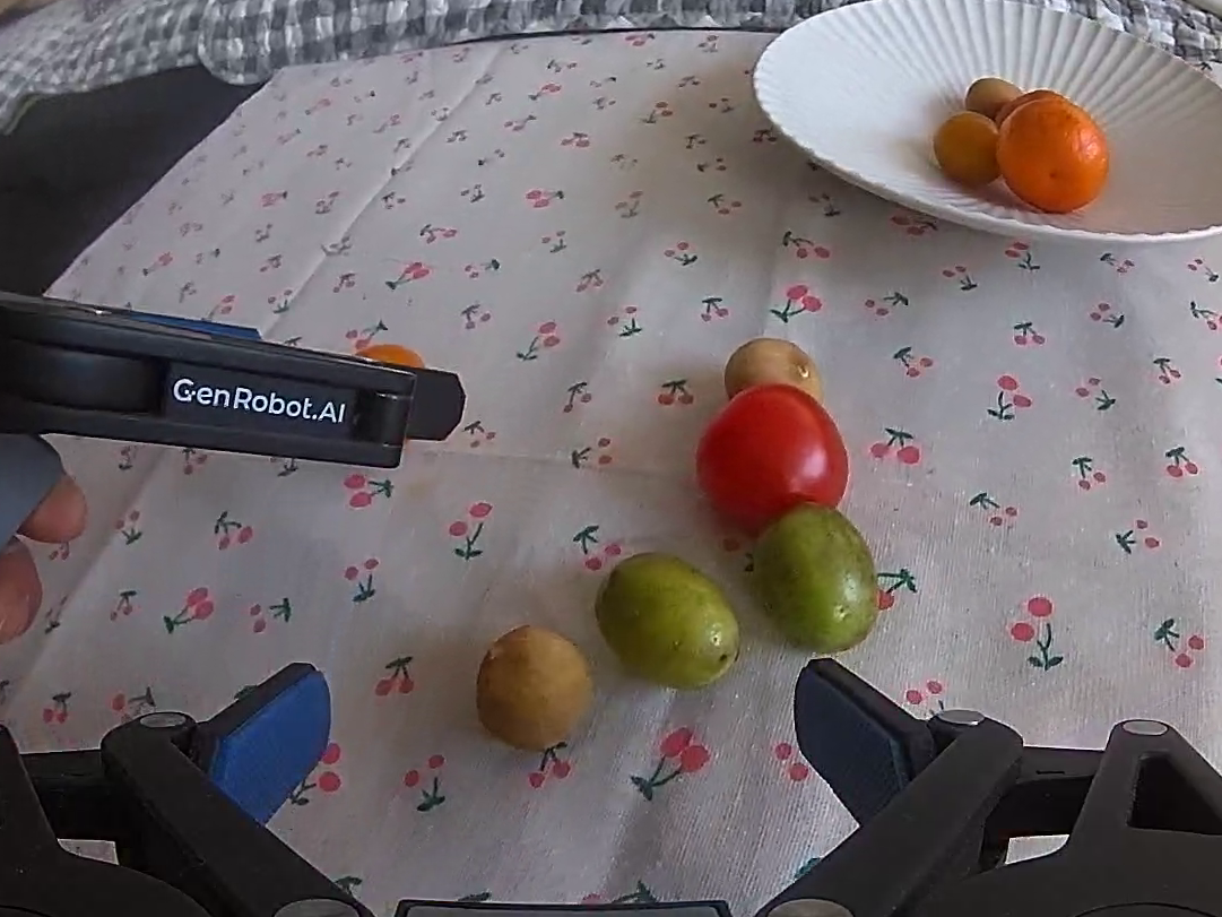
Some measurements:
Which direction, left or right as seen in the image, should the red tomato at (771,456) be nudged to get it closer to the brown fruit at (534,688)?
Left.

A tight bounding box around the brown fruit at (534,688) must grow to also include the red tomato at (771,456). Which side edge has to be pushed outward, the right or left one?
Right.

